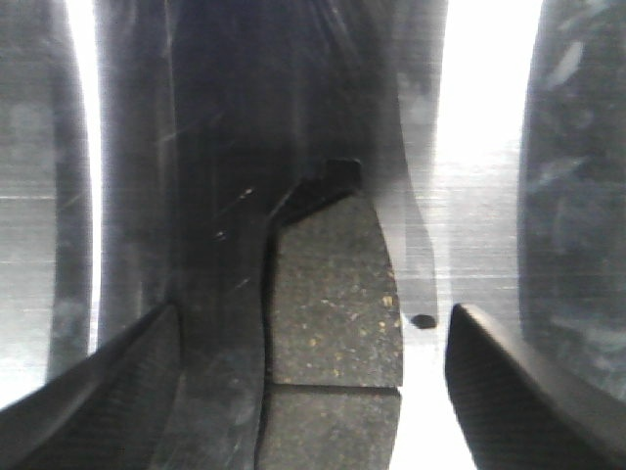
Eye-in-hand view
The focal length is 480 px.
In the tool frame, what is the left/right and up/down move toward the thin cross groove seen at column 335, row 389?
Right 0.006 m, down 0.018 m
